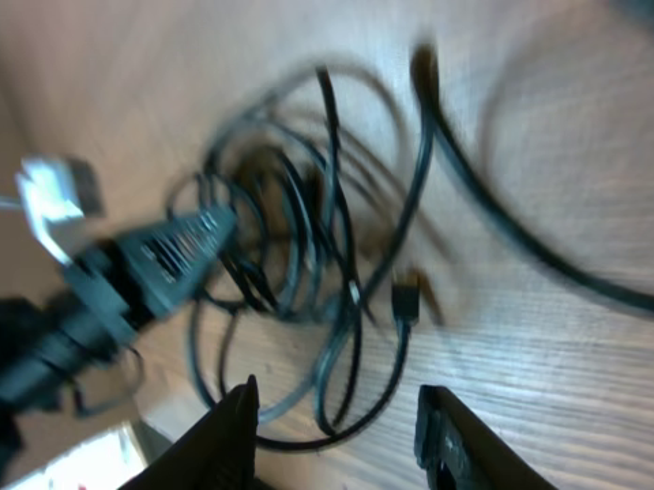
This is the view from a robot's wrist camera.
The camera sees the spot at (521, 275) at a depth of 188 millimeters.
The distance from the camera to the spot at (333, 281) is 290 millimeters.
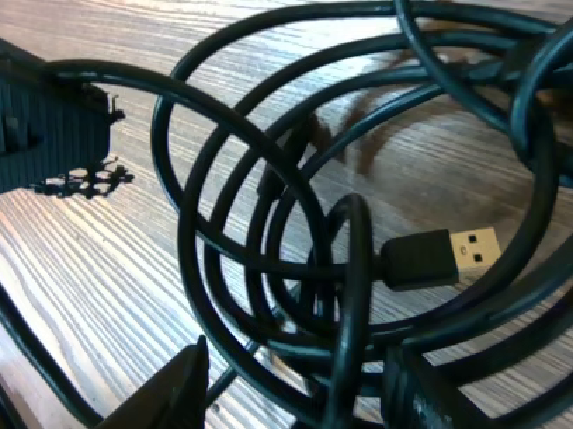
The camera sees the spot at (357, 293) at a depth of 93 millimeters.
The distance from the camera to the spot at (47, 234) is 360 millimeters.
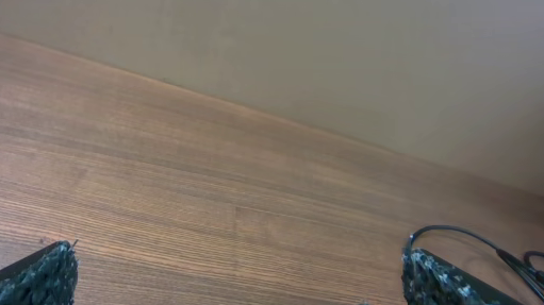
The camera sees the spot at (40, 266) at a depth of 76 millimeters.
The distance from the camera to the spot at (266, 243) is 359 millimeters.
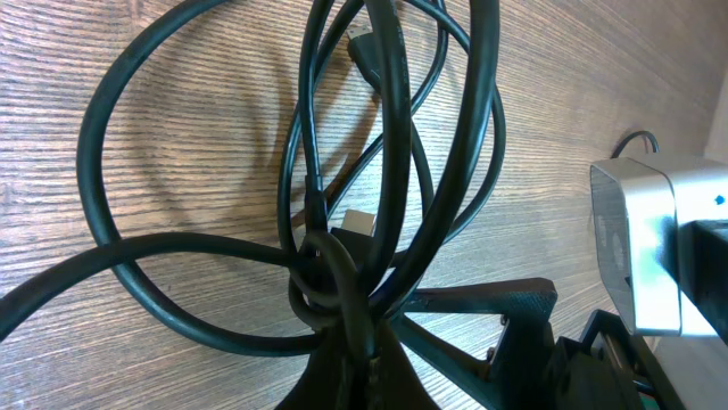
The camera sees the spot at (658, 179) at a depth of 83 millimeters.
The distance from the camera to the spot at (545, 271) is 358 millimeters.
